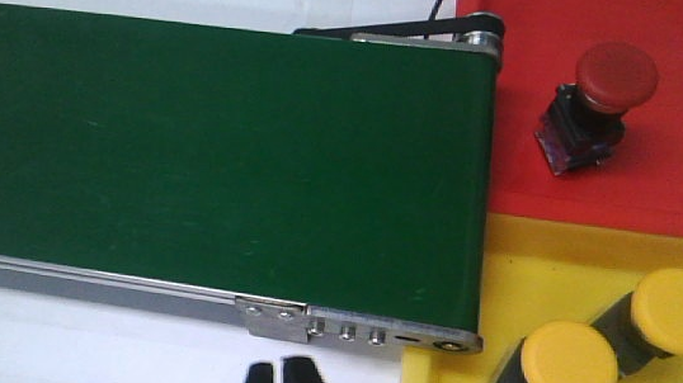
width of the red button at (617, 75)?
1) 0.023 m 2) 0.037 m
2
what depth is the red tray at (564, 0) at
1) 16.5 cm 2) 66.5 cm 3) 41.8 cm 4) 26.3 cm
3
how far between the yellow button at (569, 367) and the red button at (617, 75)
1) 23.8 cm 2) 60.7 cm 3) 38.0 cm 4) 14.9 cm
4
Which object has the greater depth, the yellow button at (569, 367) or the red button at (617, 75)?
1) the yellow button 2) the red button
2
